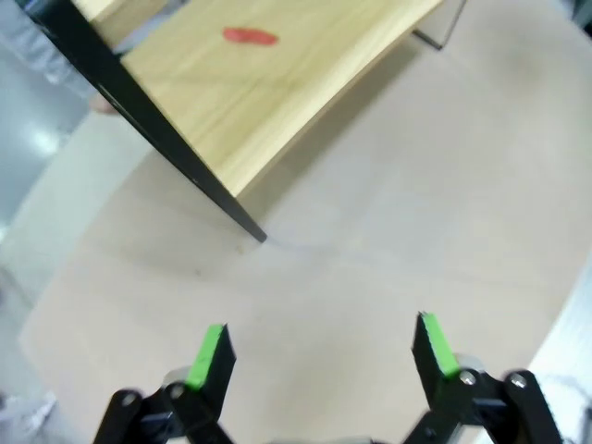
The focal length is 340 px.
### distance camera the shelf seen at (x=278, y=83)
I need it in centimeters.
roughly 25.8 centimeters

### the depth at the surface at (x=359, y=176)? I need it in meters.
roughly 0.408 meters

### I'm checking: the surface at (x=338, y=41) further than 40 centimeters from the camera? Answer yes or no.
no

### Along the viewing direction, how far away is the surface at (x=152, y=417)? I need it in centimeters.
roughly 8.5 centimeters

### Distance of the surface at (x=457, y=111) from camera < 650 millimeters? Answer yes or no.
yes

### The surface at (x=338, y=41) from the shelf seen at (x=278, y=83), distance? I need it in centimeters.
roughly 7.0 centimeters

